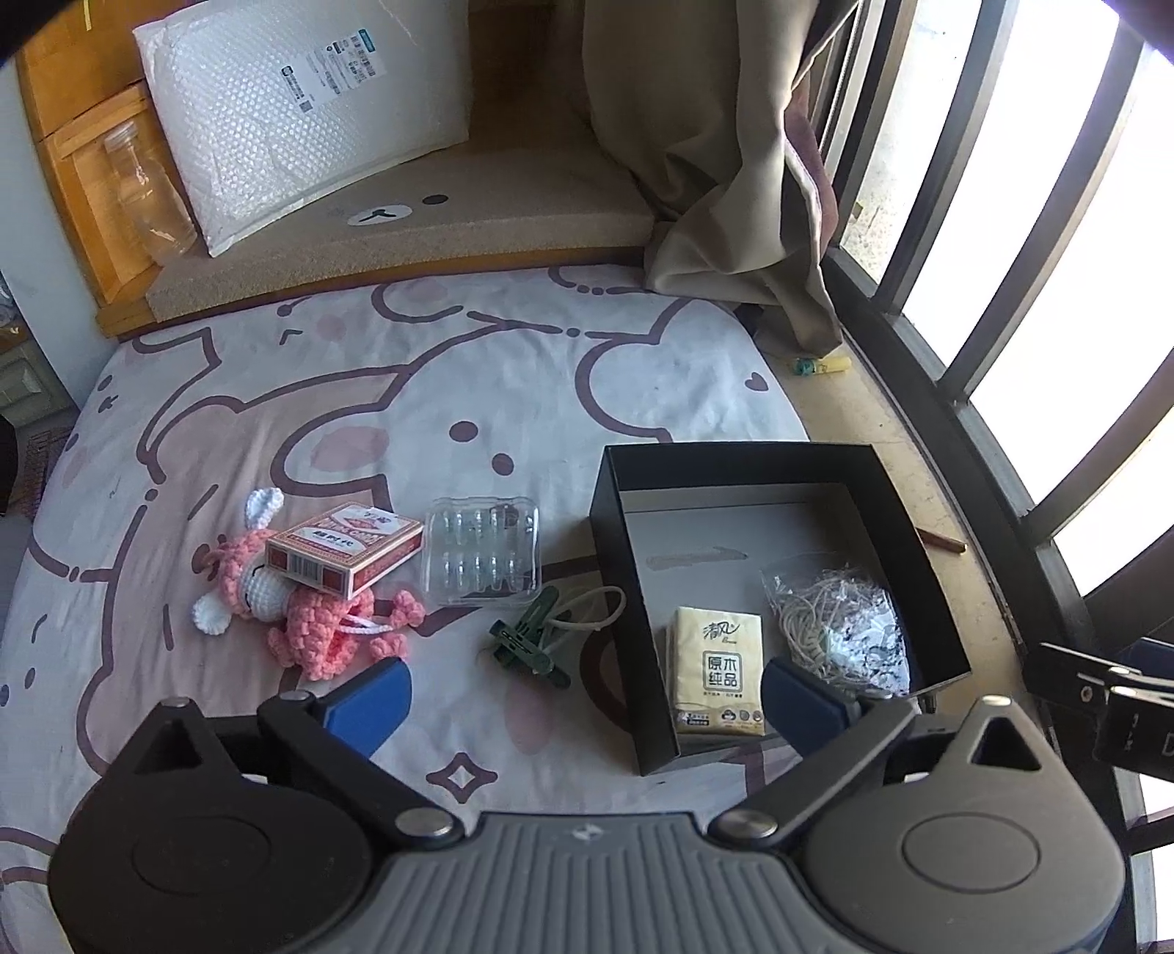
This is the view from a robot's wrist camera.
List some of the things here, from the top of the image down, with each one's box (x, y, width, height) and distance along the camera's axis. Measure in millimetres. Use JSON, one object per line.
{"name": "beige curtain", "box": [554, 0, 302, 355], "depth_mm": 419}
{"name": "black box", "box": [590, 442, 380, 333], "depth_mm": 364}
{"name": "pink crochet doll", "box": [192, 488, 233, 192], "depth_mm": 261}
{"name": "clear plastic tray", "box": [423, 498, 119, 108], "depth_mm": 327}
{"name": "red playing card box", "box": [266, 503, 157, 97], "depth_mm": 267}
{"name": "clear plastic bag", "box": [762, 553, 149, 143], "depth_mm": 309}
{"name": "green plastic clip", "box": [490, 586, 81, 103], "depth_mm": 287}
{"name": "beige tissue pack", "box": [668, 607, 97, 129], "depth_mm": 289}

